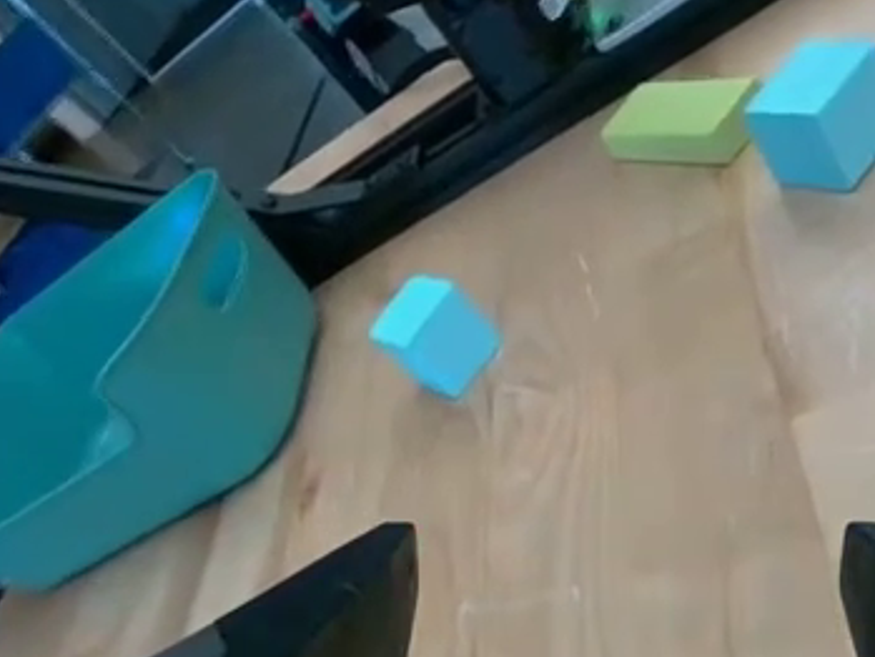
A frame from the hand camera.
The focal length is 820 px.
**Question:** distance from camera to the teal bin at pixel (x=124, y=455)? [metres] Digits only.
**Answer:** 0.313

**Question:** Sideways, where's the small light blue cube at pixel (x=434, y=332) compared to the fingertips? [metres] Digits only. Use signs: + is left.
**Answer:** 0.051

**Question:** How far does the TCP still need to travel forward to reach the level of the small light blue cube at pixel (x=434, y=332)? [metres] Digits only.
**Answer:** 0.175

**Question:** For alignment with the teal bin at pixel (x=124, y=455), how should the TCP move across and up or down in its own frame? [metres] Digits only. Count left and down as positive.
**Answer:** 0.176, 0.070

